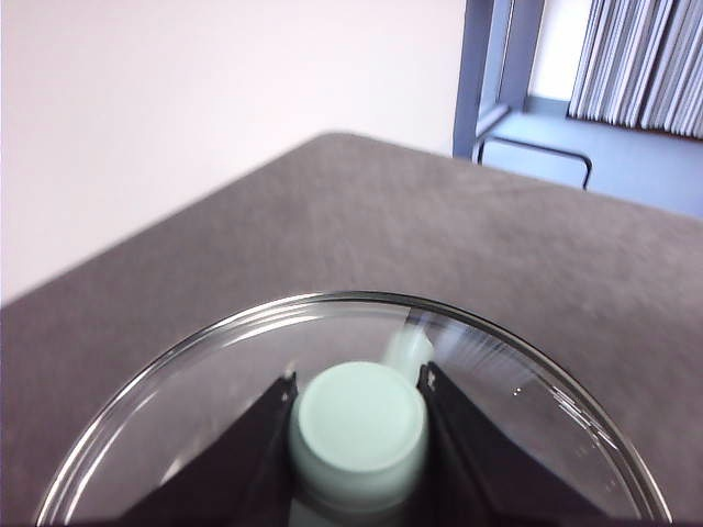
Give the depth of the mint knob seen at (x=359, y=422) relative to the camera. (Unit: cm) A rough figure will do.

9 centimetres or so.

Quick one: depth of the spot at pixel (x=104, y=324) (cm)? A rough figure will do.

Approximately 51 centimetres.

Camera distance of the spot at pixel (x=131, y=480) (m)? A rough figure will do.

I'd say 0.09 metres.

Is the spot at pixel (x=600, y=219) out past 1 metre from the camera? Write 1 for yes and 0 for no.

0

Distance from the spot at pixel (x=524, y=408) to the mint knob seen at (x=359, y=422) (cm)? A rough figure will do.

They're about 5 centimetres apart.

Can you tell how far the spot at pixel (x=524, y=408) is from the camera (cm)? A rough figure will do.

Close to 12 centimetres.

